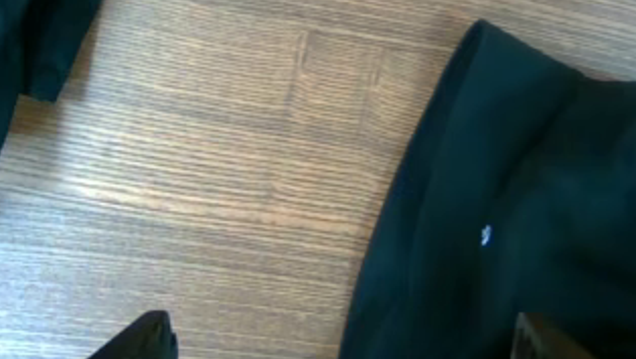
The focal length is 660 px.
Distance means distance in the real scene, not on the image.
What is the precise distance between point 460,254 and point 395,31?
0.111m

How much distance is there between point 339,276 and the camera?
326mm

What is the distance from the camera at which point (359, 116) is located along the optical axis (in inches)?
12.33

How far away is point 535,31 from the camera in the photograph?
12.46 inches

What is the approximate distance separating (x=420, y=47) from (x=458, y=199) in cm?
7.5

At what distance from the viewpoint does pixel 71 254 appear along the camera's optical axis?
309 millimetres

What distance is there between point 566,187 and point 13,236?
0.838 ft

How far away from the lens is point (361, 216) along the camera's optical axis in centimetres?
32.2

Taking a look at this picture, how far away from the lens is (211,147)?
30.7cm

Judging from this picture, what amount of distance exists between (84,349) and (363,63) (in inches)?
7.30

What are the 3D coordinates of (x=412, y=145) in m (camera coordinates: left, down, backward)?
(-0.046, -0.017, -0.317)

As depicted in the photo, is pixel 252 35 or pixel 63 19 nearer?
pixel 63 19

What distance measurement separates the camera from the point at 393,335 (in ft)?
1.062

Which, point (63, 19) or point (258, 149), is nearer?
point (63, 19)

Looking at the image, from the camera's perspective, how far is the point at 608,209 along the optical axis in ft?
1.031

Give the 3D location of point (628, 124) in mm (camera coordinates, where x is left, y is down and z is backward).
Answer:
(-149, -26, -306)

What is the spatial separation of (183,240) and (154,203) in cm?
2.2

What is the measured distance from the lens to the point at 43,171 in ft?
0.985

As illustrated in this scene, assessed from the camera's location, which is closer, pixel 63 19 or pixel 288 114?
pixel 63 19

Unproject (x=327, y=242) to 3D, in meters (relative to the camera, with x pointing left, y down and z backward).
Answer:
(-0.005, 0.029, -0.322)

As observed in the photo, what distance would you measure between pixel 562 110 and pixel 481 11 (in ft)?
0.206
